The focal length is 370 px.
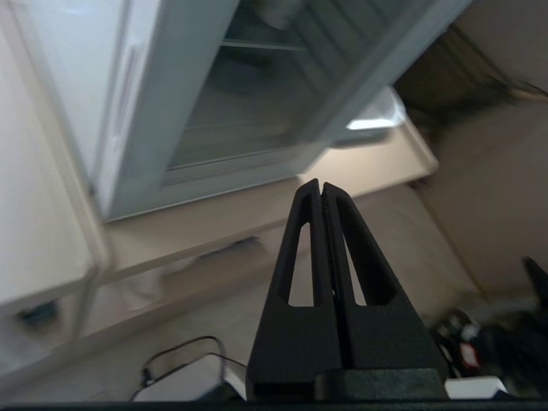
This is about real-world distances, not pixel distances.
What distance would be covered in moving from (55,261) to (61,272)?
0.017 meters

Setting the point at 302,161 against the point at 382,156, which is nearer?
the point at 302,161

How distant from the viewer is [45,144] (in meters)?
0.542

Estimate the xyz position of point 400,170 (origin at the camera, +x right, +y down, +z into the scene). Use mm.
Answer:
(323, -89, 935)

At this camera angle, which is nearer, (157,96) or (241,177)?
(157,96)

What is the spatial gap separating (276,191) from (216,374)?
652 mm

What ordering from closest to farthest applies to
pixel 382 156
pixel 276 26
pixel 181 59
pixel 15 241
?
pixel 181 59 < pixel 15 241 < pixel 276 26 < pixel 382 156

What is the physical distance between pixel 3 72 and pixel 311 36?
1.541 ft

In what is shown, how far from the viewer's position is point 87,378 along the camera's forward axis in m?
1.168

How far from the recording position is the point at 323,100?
615 millimetres

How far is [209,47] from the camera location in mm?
314

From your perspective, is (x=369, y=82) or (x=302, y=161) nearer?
(x=369, y=82)

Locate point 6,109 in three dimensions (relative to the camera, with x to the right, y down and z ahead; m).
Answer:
(-0.380, -0.136, 0.544)

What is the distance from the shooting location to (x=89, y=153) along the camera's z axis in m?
0.503

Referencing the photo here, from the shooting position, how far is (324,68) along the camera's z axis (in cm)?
59.4

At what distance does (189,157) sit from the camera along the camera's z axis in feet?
1.878

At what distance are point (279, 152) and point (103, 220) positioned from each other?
1.034 ft

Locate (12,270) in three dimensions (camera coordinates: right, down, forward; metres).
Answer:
(-0.308, 0.077, 0.448)

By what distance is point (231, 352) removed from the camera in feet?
4.583

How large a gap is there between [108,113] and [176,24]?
16.4 centimetres

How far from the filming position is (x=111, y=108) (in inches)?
15.39

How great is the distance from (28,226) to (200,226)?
0.736 feet

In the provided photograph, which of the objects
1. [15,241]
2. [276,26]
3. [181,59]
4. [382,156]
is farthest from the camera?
[382,156]
